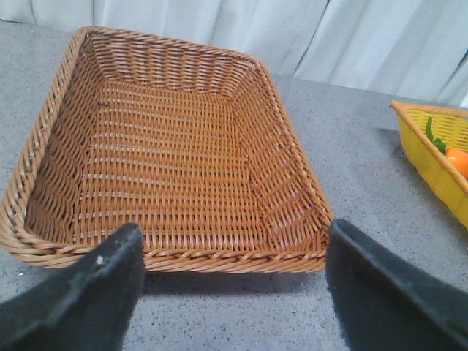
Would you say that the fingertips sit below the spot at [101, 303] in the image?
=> no
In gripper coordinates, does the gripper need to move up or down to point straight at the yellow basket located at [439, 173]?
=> down
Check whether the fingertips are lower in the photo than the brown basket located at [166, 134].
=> yes
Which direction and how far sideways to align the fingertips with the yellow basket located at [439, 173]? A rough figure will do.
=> right by 26 centimeters
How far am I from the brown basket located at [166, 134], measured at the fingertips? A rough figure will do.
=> about 31 centimeters
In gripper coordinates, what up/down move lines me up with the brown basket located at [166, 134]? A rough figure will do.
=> down by 4 centimeters
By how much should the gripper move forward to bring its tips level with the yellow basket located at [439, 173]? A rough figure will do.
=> about 31 centimeters
